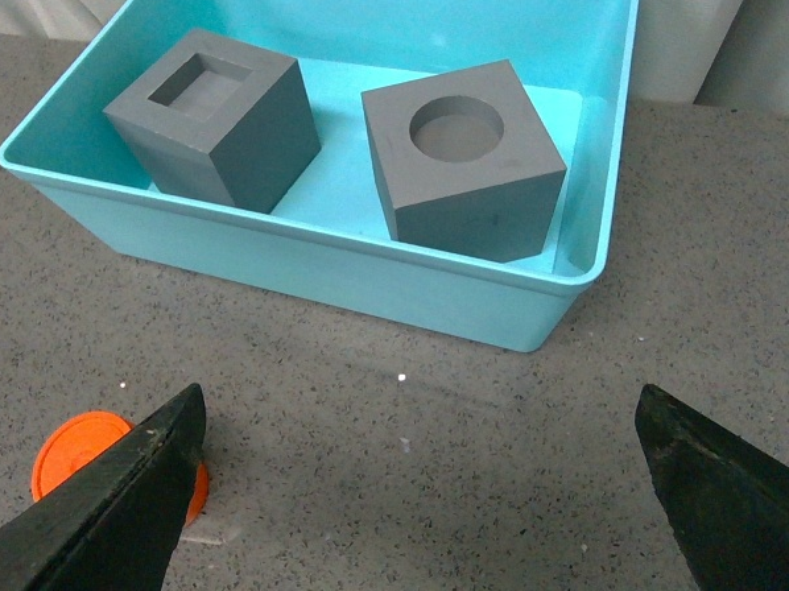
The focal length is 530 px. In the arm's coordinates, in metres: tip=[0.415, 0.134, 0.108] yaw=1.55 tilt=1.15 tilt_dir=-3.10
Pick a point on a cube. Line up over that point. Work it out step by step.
Cube: at (215, 119)
Spot straight below the gripper: (429, 552)
Error right in the image: about -0.111 m
Error up in the image: about 0.216 m
Image right, in the arm's axes = (cos(yaw), sin(yaw)) = (cos(1.55), sin(1.55)) = (0.021, 1.000)
Image up, in the arm's axes = (-sin(yaw), cos(yaw)) = (-1.000, 0.021)
Move = error right * image right + error up * image up = -0.111 * (0.021, 1.000) + 0.216 * (-1.000, 0.021) = (-0.218, -0.106) m
Goal = tip + move = (0.415, 0.134) + (-0.218, -0.106) = (0.197, 0.028) m
Distance to move = sqrt((-0.218)^2 + (-0.106)^2) = 0.242 m
Lined up before the move (within 0.02 m)? 0.242 >= 0.02, so no
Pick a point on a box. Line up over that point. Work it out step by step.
Box: at (364, 24)
Spot straight below the gripper: (429, 552)
Error right in the image: about -0.027 m
Error up in the image: about 0.359 m
Image right, in the arm's axes = (cos(yaw), sin(yaw)) = (cos(1.55), sin(1.55)) = (0.021, 1.000)
Image up, in the arm's axes = (-sin(yaw), cos(yaw)) = (-1.000, 0.021)
Move = error right * image right + error up * image up = -0.027 * (0.021, 1.000) + 0.359 * (-1.000, 0.021) = (-0.360, -0.019) m
Goal = tip + move = (0.415, 0.134) + (-0.360, -0.019) = (0.055, 0.115) m
Distance to move = sqrt((-0.360)^2 + (-0.019)^2) = 0.361 m
Lined up before the move (within 0.02 m)? 0.361 >= 0.02, so no
